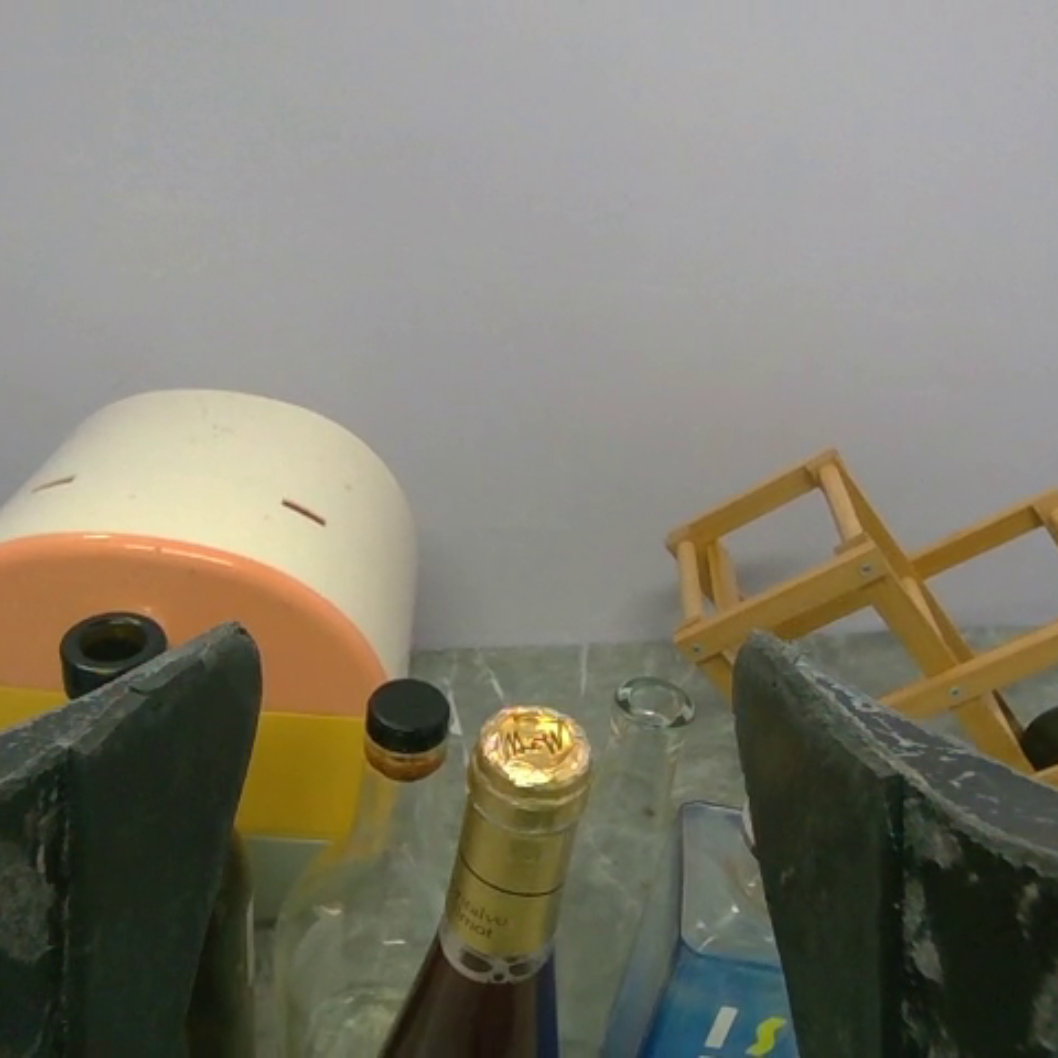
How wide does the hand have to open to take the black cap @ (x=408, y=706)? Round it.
Roughly 0.03 meters

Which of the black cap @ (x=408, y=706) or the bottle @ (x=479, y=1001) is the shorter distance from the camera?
The bottle

